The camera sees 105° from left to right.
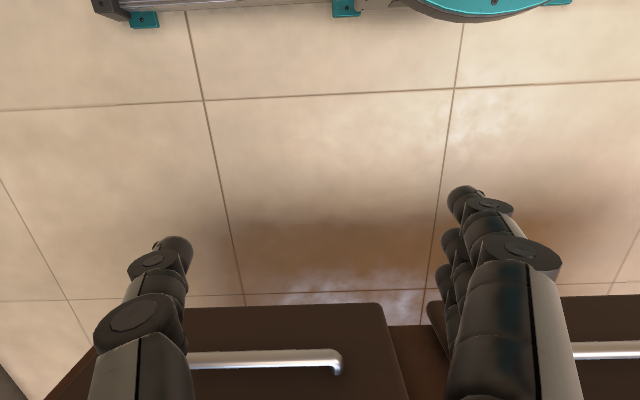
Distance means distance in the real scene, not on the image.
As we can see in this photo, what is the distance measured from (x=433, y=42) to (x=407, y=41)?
0.190 ft

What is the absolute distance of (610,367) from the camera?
252 millimetres

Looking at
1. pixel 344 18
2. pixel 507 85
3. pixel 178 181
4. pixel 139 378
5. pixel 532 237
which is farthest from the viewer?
pixel 532 237

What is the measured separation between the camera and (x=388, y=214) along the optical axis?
71.2 centimetres

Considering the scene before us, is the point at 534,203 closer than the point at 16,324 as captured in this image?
Yes

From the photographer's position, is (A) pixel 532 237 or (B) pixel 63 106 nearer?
(B) pixel 63 106

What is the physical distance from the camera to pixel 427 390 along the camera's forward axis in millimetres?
273

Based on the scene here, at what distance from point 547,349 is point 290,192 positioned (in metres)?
0.658

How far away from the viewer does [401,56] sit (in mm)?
562

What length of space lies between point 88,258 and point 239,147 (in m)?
0.620

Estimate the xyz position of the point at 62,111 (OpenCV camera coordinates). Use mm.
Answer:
(-633, -218, 611)

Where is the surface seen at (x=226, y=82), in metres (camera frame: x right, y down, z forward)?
(-0.220, -0.277, 0.584)

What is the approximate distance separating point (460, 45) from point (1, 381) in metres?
1.917

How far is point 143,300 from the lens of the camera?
8.5 cm

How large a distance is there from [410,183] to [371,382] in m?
0.522

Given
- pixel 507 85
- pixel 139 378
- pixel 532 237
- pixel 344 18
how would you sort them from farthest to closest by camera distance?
pixel 532 237
pixel 507 85
pixel 344 18
pixel 139 378

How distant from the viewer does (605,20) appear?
0.534 meters

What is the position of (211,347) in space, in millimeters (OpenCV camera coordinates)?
(-128, 174, 293)

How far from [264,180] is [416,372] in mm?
531

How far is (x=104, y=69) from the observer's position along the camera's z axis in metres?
0.575

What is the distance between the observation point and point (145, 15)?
525mm

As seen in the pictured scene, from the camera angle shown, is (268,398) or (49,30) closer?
(268,398)

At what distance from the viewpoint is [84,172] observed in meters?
0.669
